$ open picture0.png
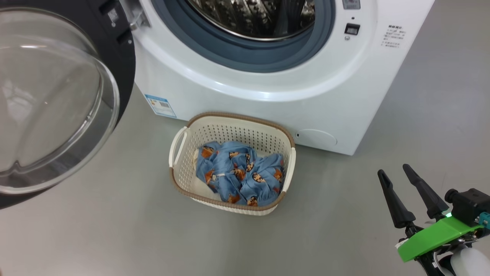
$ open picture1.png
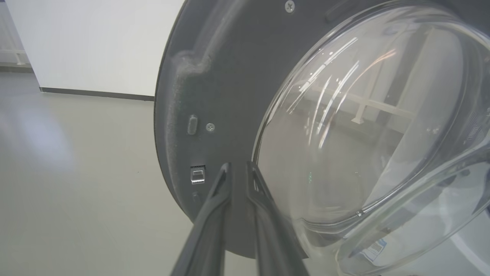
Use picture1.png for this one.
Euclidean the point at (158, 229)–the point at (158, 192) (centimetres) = 14.5
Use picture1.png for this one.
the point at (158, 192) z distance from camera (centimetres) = 67.2
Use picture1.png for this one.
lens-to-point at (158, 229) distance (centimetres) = 55.7
